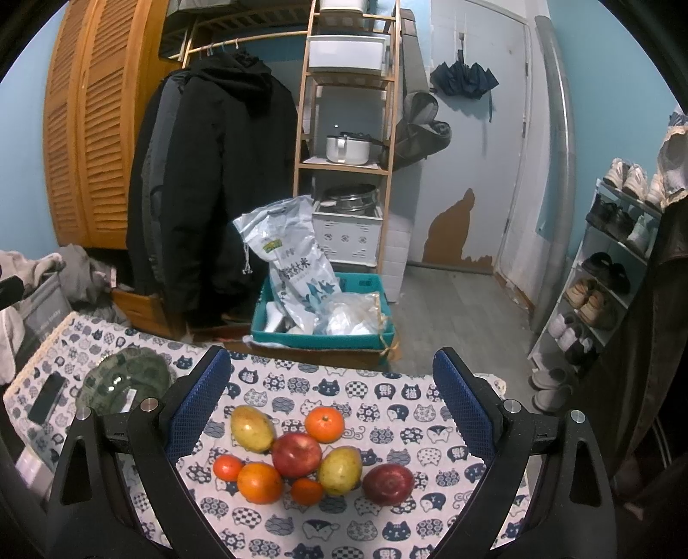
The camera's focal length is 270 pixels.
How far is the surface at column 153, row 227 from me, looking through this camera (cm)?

~61.5 cm

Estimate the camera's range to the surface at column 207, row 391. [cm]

~8.6 cm

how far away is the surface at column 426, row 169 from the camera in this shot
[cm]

~143.2 cm

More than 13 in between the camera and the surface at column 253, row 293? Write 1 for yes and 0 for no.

1

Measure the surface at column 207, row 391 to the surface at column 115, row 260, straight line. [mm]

~1283 mm

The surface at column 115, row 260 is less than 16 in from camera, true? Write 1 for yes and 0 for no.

0

